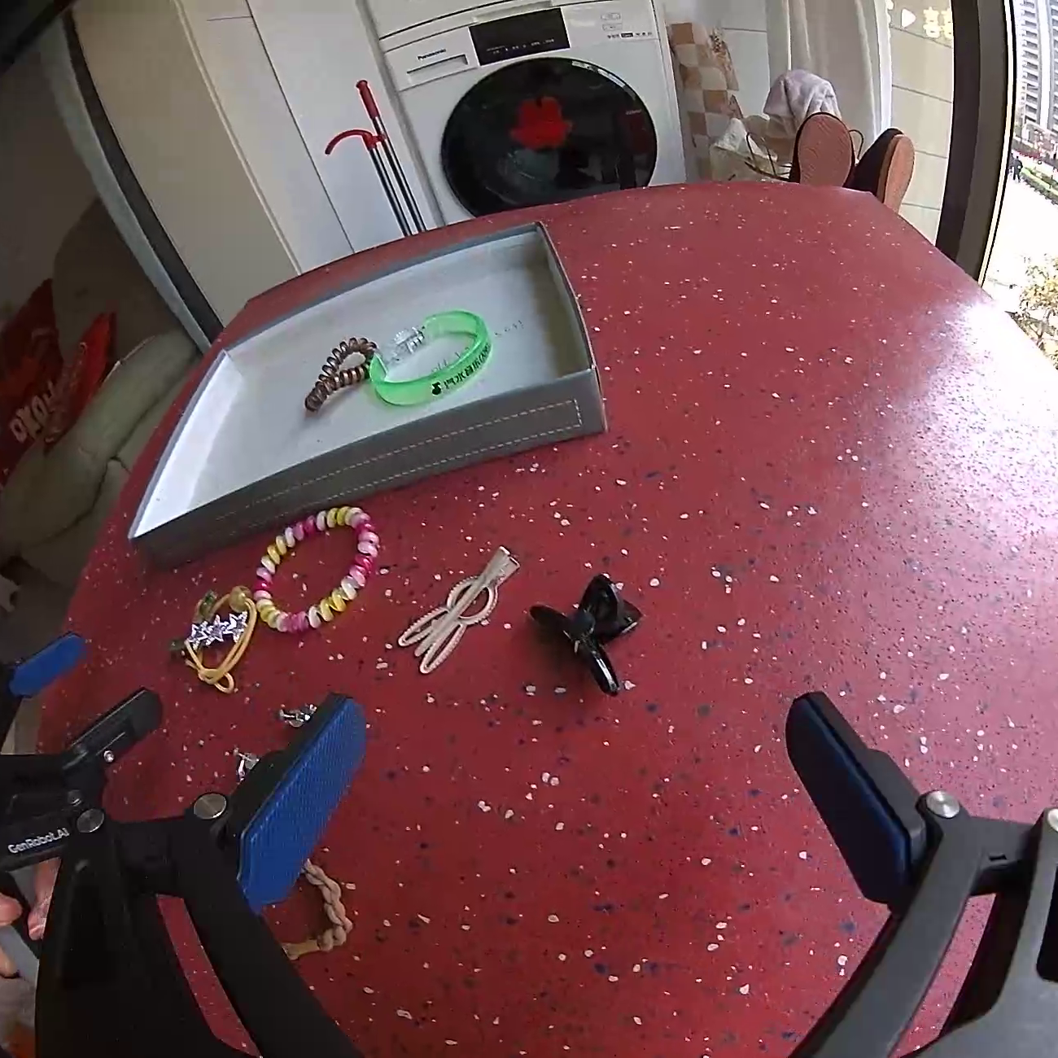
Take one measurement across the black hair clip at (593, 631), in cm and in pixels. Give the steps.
Physical span ≈ 2.2 cm
Opposite edges: (574, 651), (625, 600)
Span in pixels = √((625 − 574)² + (651 − 600)²) = 72 px
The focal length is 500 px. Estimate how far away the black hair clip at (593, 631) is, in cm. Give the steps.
Distance = focal length × physical span ÷ span in pixels = 500 × 2.2 ÷ 72 = 15.3 cm
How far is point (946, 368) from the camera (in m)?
0.212
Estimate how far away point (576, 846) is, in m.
0.136
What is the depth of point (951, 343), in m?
0.222
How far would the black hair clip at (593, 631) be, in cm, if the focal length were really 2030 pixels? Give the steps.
Distance = focal length × physical span ÷ span in pixels = 2030 × 2.2 ÷ 72 = 62.0 cm
